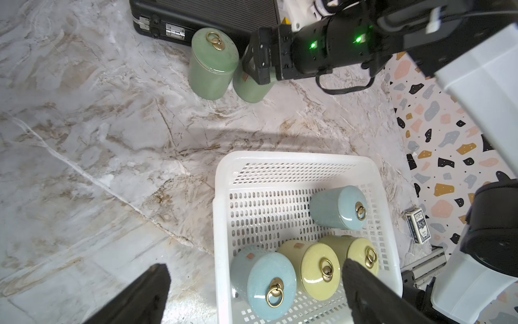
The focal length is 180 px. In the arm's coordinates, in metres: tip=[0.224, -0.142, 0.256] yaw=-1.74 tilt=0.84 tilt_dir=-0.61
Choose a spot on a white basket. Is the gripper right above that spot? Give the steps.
White basket: pixel (221, 224)
Going straight down, the gripper lands at: (193, 237)
Offset right in the picture ≈ 0.018 m
Offset up in the picture ≈ 0.020 m
Picture right, in the arm's axes = (cos(yaw), sin(yaw)) = (cos(-1.74), sin(-1.74)) = (-0.168, -0.986)
Picture up, in the arm's axes = (-sin(yaw), cos(yaw)) = (0.986, -0.168)
Move = offset right × picture right + offset up × picture up = 0.018 × (-0.168, -0.986) + 0.020 × (0.986, -0.168) = (0.017, -0.021) m
New position = tip + move = (0.224, -0.142) + (0.017, -0.021) = (0.241, -0.163) m
Length of the move = √(0.017² + (-0.021)²) = 0.027 m
Lined up (within 0.02 m)? 0.027 ≥ 0.02, so no
